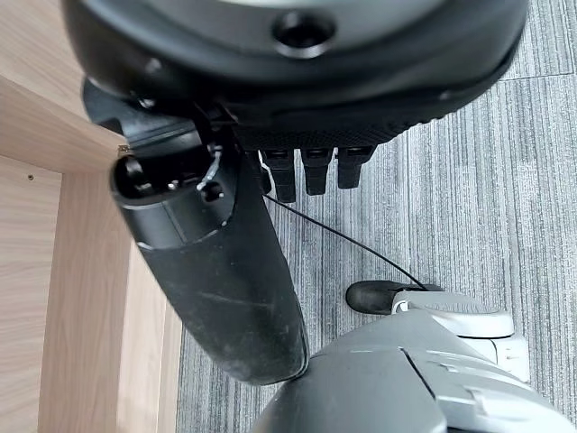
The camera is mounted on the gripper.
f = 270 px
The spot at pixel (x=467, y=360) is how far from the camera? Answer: The camera is 111 millimetres from the spot at pixel (x=467, y=360).
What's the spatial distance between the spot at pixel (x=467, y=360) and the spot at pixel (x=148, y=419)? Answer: About 537 millimetres, straight-line.
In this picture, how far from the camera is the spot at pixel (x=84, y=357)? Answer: Depth: 453 millimetres.
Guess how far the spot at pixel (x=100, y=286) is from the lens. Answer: Looks like 462 millimetres.
